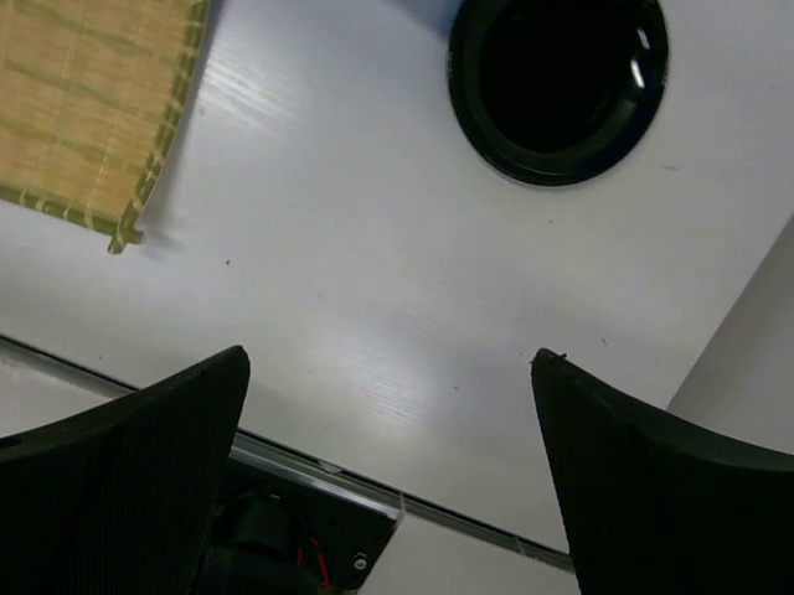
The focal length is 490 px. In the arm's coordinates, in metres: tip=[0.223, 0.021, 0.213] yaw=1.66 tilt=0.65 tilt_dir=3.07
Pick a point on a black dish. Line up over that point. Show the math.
Black dish: at (558, 79)
Where the gripper would land: (366, 256)
Gap right in the image ≈ 0.129 m
Gap up in the image ≈ 0.119 m
Image right, in the arm's axes = (cos(yaw), sin(yaw)) = (cos(1.66), sin(1.66)) = (-0.089, 0.996)
Image up, in the arm's axes = (-sin(yaw), cos(yaw)) = (-0.996, -0.089)
Move = gap right × image right + gap up × image up = 0.129 × (-0.089, 0.996) + 0.119 × (-0.996, -0.089) = (-0.130, 0.118) m
New position = tip + move = (0.223, 0.021) + (-0.130, 0.118) = (0.093, 0.139) m
Distance to move = √((-0.130)² + 0.118²) = 0.176 m
Lined up before the move (within 0.02 m)? 0.176 ≥ 0.02, so no
